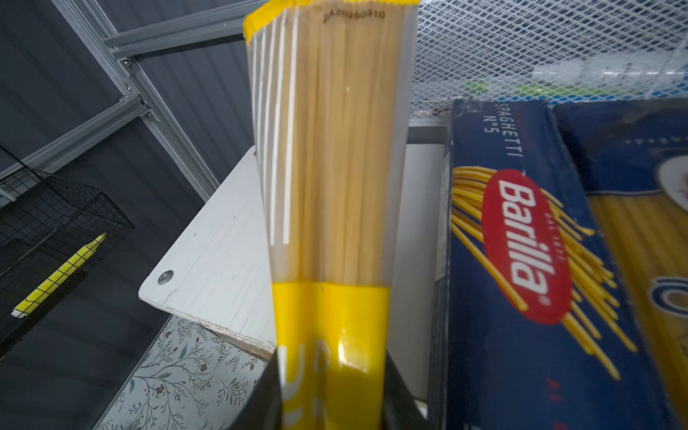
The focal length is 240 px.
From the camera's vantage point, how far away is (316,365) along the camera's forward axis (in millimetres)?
58

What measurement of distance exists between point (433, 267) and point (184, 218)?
690 mm

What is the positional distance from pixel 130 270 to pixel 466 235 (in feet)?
2.258

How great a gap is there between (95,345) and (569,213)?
0.766 metres

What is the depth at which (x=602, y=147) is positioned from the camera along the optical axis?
0.160 m

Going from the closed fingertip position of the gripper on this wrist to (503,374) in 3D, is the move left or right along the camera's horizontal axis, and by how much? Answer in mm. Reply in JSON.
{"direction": "right", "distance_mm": 61}

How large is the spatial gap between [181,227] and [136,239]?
11.0cm

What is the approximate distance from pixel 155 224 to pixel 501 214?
0.702 m

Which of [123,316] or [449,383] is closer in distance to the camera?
[449,383]

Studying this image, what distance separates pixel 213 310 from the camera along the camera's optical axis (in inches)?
6.81

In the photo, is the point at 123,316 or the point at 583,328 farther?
the point at 123,316

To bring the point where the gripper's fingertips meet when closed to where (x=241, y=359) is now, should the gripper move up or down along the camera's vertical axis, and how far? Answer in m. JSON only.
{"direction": "down", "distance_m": 0.233}

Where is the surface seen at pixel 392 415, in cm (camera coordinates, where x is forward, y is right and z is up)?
(5.4, 1.4, -4.3)

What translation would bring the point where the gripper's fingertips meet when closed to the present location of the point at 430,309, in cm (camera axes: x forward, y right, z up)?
(4.7, 5.9, -0.4)

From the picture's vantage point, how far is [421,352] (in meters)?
0.128

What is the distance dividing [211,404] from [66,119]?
21.81 inches

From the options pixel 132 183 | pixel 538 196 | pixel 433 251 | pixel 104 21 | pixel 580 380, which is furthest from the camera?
pixel 132 183

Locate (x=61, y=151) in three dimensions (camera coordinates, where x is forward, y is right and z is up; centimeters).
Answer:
(41.9, -47.1, 9.5)

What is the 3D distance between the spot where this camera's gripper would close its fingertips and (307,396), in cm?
3.4

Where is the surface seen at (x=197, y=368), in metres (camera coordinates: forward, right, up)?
(0.494, -0.274, -0.305)

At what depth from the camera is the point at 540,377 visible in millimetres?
81

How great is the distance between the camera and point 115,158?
0.505 meters

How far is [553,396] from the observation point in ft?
0.253

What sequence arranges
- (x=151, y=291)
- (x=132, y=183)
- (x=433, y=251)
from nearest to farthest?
(x=433, y=251) < (x=151, y=291) < (x=132, y=183)

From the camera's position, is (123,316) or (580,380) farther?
(123,316)

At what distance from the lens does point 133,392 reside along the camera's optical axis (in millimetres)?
490

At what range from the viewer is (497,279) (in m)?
0.103
